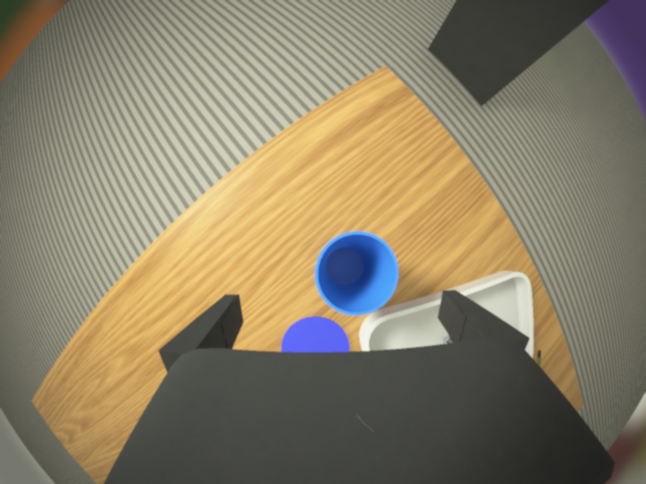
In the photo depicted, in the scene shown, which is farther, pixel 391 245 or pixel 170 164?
pixel 170 164

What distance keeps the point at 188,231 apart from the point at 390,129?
325 millimetres

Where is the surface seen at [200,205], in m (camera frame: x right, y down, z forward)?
(-0.172, -0.051, 0.354)

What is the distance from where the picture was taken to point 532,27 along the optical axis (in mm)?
676

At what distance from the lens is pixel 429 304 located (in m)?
0.33

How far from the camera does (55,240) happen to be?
4.058 ft

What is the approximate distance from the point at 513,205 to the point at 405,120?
55.83 inches

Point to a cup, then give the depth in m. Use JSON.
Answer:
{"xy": [356, 272], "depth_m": 0.356}

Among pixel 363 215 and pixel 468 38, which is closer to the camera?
pixel 363 215

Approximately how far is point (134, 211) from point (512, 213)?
219.5 centimetres

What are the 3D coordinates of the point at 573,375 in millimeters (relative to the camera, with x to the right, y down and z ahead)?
(565, 300, 373)

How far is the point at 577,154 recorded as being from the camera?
138.9 centimetres

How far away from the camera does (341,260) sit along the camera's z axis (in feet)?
1.17

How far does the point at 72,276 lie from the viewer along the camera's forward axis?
1.24 meters

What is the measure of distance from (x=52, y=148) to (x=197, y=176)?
4.771ft

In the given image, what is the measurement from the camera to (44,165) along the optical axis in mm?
1239

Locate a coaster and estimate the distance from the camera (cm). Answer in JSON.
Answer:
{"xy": [315, 336], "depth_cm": 35.2}

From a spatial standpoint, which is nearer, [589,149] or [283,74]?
[283,74]

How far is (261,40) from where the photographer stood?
1315 millimetres
